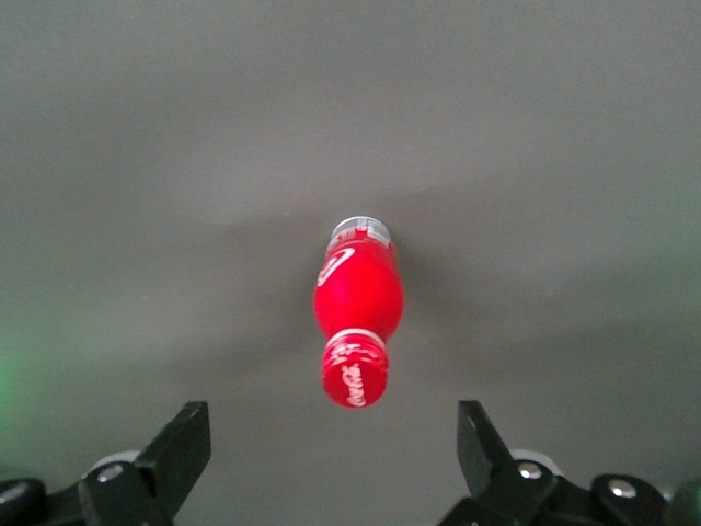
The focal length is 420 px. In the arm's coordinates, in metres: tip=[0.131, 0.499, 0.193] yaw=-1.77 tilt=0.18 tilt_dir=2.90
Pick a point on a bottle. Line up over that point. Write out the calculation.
Bottle: at (358, 296)
Where the gripper would land: (332, 377)
Offset right in the picture ≈ 0.011 m
Offset up in the picture ≈ 0.016 m
Picture right, in the arm's axes = (cos(yaw), sin(yaw)) = (cos(-1.77), sin(-1.77)) = (-0.198, -0.980)
Picture up, in the arm's axes = (-sin(yaw), cos(yaw)) = (0.980, -0.198)
Move = offset right * picture right + offset up * picture up = 0.011 * (-0.198, -0.980) + 0.016 * (0.980, -0.198) = (0.014, -0.014) m
Target = tip + move = (0.131, 0.499) + (0.014, -0.014) = (0.145, 0.485) m
Distance to move = sqrt(0.014^2 + (-0.014)^2) = 0.01980 m
Lined up to begin with (within 0.02 m)? 0.01980 < 0.02, so yes
